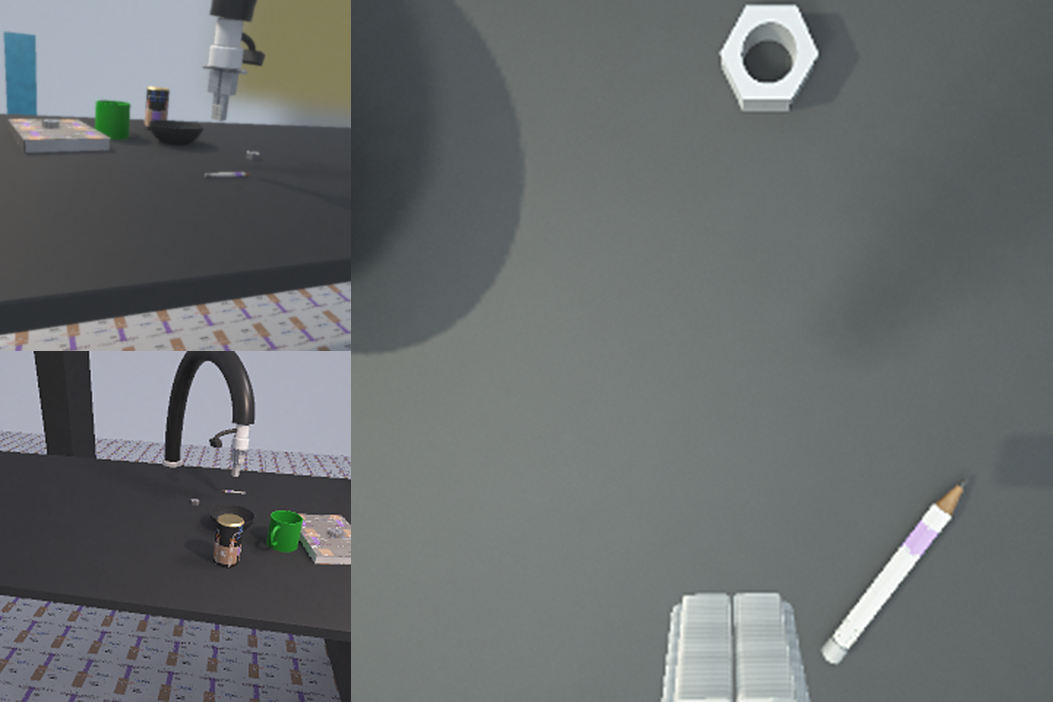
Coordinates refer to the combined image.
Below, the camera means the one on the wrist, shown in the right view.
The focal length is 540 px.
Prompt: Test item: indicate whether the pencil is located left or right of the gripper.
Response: right

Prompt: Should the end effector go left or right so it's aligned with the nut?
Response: right

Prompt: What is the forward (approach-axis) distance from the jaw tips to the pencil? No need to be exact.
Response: ~3 in

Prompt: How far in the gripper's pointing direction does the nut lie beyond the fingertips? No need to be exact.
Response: ~4 in

